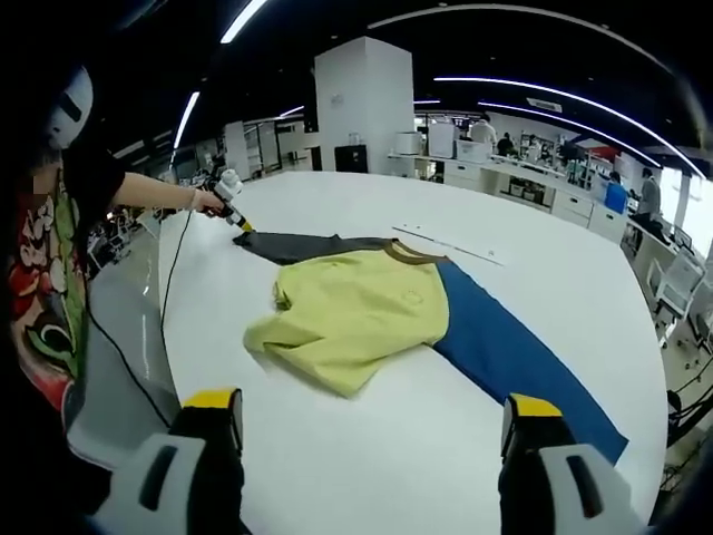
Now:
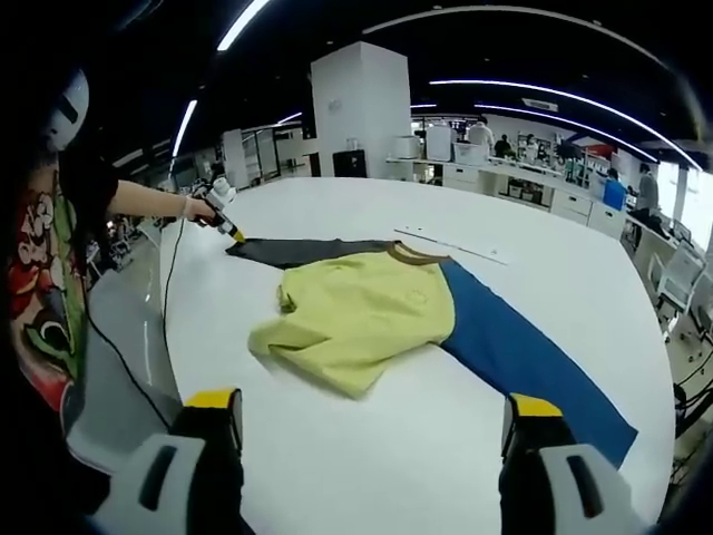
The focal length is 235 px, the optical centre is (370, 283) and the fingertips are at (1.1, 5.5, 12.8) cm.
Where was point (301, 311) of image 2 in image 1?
[296, 309]
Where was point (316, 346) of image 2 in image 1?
[310, 344]
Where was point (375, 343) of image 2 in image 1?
[369, 343]
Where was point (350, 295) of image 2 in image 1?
[346, 294]
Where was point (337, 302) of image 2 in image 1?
[332, 300]
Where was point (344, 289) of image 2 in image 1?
[340, 287]
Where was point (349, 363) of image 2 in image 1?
[343, 362]
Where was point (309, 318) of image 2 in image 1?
[304, 316]
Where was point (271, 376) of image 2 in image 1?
[265, 373]
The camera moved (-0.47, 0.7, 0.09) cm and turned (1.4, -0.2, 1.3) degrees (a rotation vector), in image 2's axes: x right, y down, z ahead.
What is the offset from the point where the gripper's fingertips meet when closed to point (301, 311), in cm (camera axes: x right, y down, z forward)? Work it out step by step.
Same point in image 1: (296, 309)
Lens distortion: small
Corrected for the turn = (296, 309) rotated by (-1.4, 0.2, -1.3) degrees = (297, 316)
Disparity in y = 316 − 311 = 5 px, too small to triangulate
Depth by eye ≈ 29.3 cm
Right of the camera ≈ -8.9 cm
Down from the camera ≈ 3.7 cm
From the fingertips = (right, down, depth) − fingertips = (-8.9, 3.7, 29.3) − (1.1, 5.5, 12.8) = (-10.0, -1.8, 16.5) cm
Is that point where the fingertips would close? no
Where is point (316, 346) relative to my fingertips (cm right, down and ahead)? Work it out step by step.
Same point in image 1: (310, 344)
Lens distortion: small
Corrected for the turn = (310, 344) rotated by (-1.4, 0.2, -1.3) degrees = (312, 351)
Disparity in y = 351 − 346 = 5 px, too small to triangulate
Depth by eye ≈ 25.9 cm
Right of the camera ≈ -6.1 cm
Down from the camera ≈ 7.3 cm
From the fingertips = (right, down, depth) − fingertips = (-6.1, 7.3, 25.9) − (1.1, 5.5, 12.8) = (-7.2, 1.8, 13.1) cm
Is that point where the fingertips would close? no
